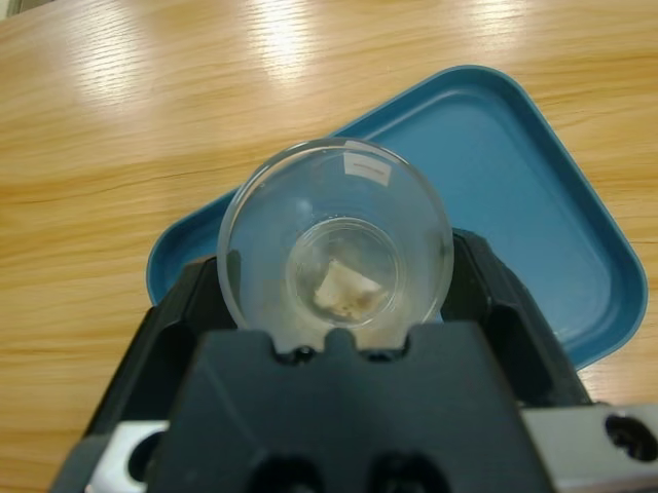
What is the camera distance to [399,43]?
0.189 meters

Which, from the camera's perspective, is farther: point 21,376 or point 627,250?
point 21,376

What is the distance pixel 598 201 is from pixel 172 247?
0.786ft

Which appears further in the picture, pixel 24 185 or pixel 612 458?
pixel 24 185

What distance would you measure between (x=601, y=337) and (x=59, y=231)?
338mm

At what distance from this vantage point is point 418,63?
7.32 inches

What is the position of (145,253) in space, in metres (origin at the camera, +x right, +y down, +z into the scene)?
(-0.124, -0.009, 0.199)

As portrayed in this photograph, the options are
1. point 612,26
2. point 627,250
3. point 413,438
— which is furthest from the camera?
point 612,26

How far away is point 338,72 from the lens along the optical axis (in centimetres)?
19.3

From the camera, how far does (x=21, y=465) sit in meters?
0.198

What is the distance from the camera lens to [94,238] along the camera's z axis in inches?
8.10

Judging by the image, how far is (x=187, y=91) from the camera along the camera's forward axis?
207 mm

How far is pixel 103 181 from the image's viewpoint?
0.687 ft

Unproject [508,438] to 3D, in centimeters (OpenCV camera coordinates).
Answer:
(2.4, 2.4, 4.2)

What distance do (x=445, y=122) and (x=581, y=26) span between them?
4.02 inches

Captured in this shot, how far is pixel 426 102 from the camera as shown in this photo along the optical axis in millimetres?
178

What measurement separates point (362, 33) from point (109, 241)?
0.703ft

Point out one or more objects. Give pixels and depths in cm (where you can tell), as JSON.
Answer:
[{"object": "glass", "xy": [336, 248]}, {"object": "tray", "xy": [535, 195], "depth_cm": 16.6}]
